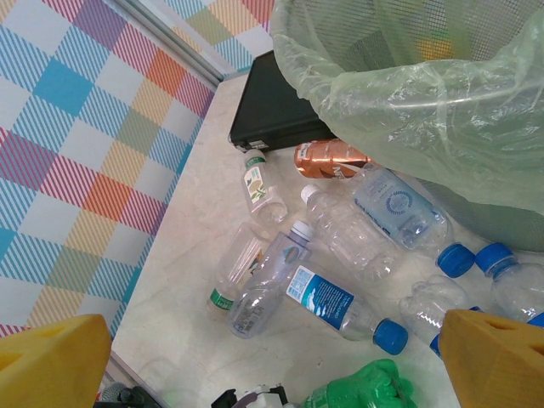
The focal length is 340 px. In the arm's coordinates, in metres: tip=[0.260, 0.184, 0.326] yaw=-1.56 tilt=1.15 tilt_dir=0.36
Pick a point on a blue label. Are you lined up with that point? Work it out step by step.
Blue label: pixel (327, 299)
Spot straight below the gripper: (483, 389)
Error right in the picture ≈ -0.119 m
Error up in the picture ≈ 0.093 m
Picture right, in the arm's axes = (cos(yaw), sin(yaw)) = (cos(-1.56), sin(-1.56)) = (0.011, -1.000)
Picture up, in the arm's axes = (-sin(yaw), cos(yaw)) = (1.000, 0.011)
Move = error right × picture right + error up × picture up = -0.119 × (0.011, -1.000) + 0.093 × (1.000, 0.011) = (0.092, 0.120) m
Target = tip + move = (0.260, 0.184) + (0.092, 0.120) = (0.352, 0.304) m
Length of the move = √(0.092² + 0.120²) = 0.151 m
Lined up (within 0.02 m)? 0.151 ≥ 0.02, so no
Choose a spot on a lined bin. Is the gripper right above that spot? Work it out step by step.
Lined bin: pixel (425, 94)
Spot straight below the gripper: (483, 389)
Error right in the picture ≈ 0.055 m (as if seen from straight overhead; perspective puts the point's pixel left of the landing spot)
Error up in the picture ≈ 0.079 m
Picture right, in the arm's axes = (cos(yaw), sin(yaw)) = (cos(-1.56), sin(-1.56)) = (0.011, -1.000)
Picture up, in the arm's axes = (-sin(yaw), cos(yaw)) = (1.000, 0.011)
Move = error right × picture right + error up × picture up = 0.055 × (0.011, -1.000) + 0.079 × (1.000, 0.011) = (0.080, -0.054) m
Target = tip + move = (0.260, 0.184) + (0.080, -0.054) = (0.340, 0.130) m
Length of the move = √(0.080² + (-0.054)²) = 0.097 m
Lined up (within 0.02 m)? 0.097 ≥ 0.02, so no
